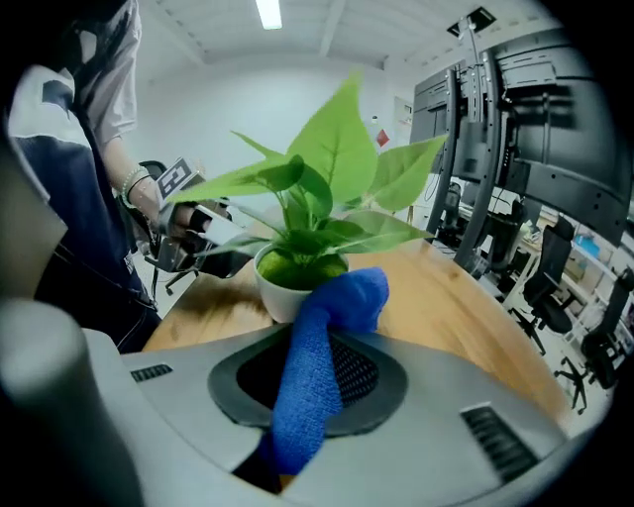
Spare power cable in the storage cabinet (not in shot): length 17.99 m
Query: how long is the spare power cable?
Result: The spare power cable is 17.99 m long.
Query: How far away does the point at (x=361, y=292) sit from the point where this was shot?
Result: 11.2 cm
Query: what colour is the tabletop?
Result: The tabletop is light brown.
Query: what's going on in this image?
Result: A wide-angle gripper camera view shows a potted green plant on a wooden table with a blue fuzzy object in front of it, while a person stands at the left holding a device in an office-like room.
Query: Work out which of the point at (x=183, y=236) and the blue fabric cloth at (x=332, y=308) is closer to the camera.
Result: the blue fabric cloth at (x=332, y=308)
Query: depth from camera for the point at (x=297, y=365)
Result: 6.9 cm
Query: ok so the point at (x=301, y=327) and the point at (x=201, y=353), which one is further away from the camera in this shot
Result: the point at (x=301, y=327)
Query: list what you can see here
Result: I can see a potted plant, a blue fuzzy item, a wooden table, grey gripper parts, a person holding a device, large screens on a stand and black office chairs.
